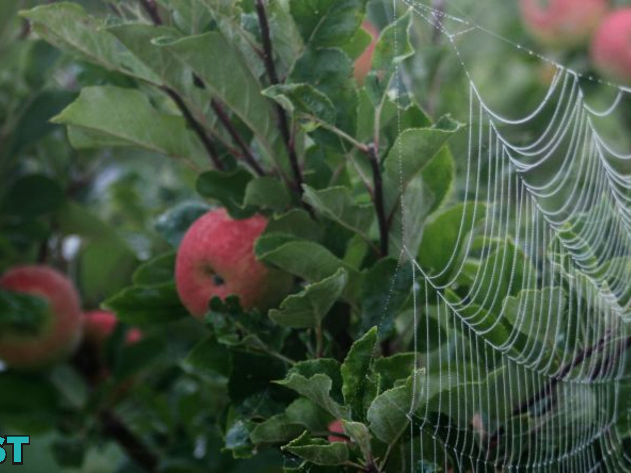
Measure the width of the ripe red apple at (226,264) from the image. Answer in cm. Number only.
7.2
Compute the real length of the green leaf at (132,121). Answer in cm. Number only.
9.0
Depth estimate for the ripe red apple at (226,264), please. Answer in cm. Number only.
115.5
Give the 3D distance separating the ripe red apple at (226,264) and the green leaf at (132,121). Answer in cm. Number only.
11.0
